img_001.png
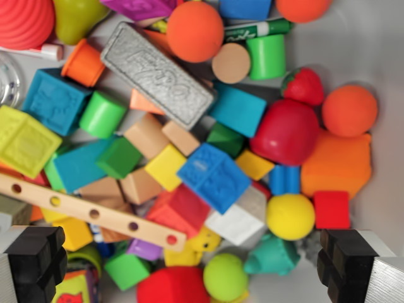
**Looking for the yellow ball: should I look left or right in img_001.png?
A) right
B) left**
A

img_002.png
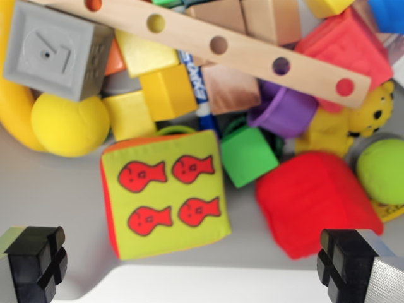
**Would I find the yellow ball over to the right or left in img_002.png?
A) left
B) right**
A

